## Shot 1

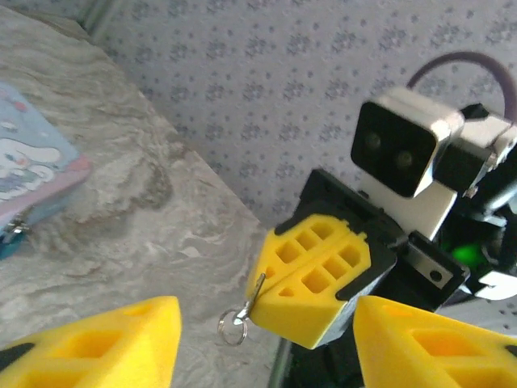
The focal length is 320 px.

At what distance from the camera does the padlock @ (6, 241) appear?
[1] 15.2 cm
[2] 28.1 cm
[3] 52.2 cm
2
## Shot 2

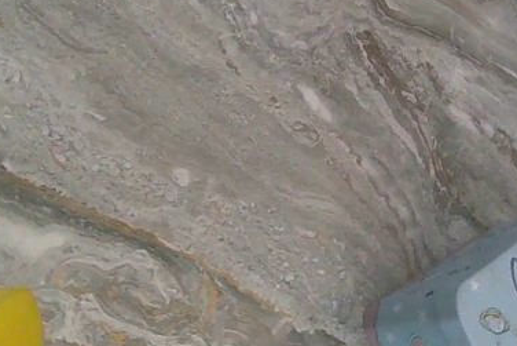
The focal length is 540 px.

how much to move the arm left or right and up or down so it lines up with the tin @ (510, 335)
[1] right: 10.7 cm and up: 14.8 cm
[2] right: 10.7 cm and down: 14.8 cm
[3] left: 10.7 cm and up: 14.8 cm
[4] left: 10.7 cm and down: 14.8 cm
2
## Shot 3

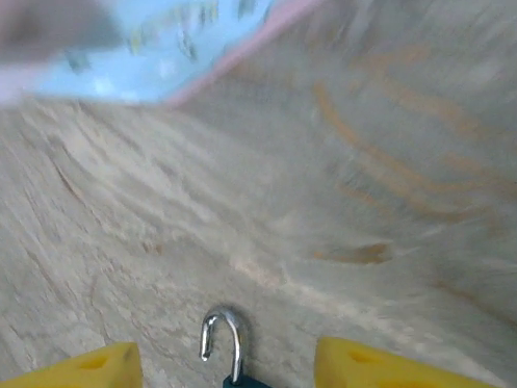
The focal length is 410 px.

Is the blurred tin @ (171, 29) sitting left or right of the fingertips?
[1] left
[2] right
1
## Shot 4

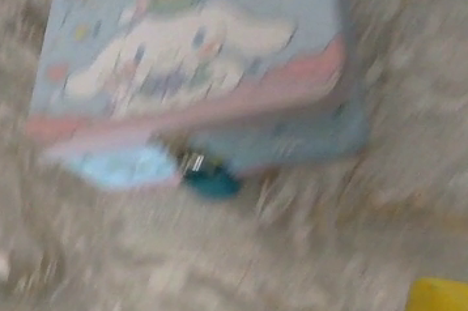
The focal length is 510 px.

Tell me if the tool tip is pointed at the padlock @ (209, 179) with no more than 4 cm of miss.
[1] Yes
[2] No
2
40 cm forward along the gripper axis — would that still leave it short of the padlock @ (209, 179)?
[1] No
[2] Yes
1
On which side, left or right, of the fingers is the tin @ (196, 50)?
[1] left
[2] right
2
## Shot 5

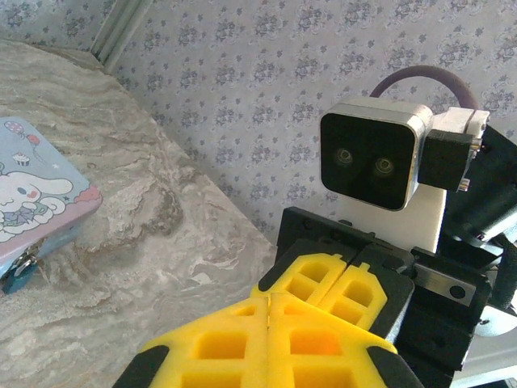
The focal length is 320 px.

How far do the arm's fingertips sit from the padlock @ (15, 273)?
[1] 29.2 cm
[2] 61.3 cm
1
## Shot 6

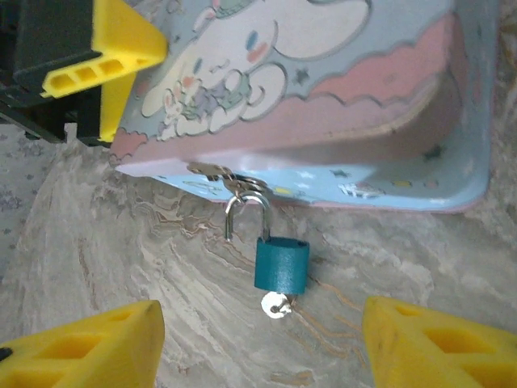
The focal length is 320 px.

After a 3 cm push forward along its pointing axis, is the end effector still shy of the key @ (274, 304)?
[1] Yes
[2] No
1
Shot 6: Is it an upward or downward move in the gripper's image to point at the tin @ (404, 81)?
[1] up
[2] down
1
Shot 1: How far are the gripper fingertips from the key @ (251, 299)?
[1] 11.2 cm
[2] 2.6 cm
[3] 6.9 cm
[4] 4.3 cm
4
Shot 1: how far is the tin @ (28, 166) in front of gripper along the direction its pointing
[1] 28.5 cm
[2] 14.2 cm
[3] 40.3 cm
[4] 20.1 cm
4
